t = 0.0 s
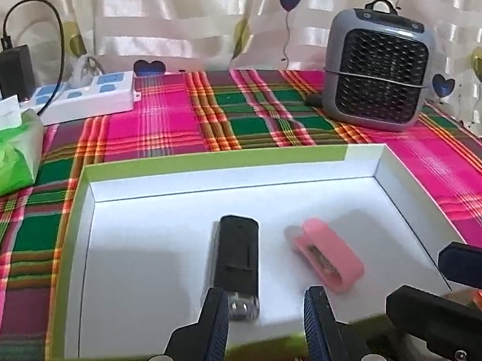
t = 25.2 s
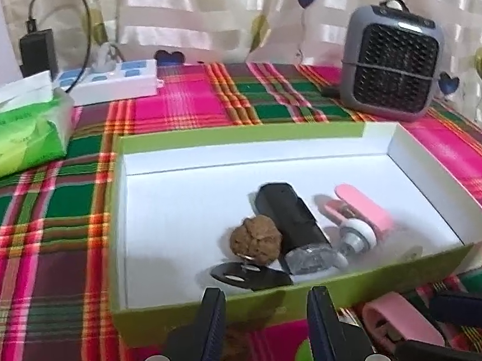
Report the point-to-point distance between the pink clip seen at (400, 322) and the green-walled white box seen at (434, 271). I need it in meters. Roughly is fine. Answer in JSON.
{"answer_m": 0.05}
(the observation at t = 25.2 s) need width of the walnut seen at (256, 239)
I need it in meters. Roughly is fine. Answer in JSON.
{"answer_m": 0.03}
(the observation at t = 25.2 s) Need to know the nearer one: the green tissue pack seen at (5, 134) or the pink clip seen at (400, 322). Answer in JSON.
{"answer": "pink clip"}
